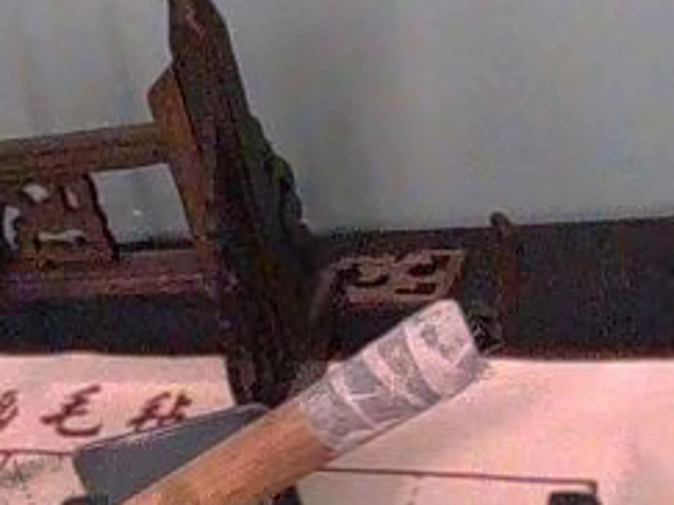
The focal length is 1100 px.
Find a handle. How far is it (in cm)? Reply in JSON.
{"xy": [425, 362], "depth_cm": 17.7}
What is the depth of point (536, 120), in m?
0.417
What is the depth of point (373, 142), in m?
0.445
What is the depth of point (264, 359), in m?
0.336
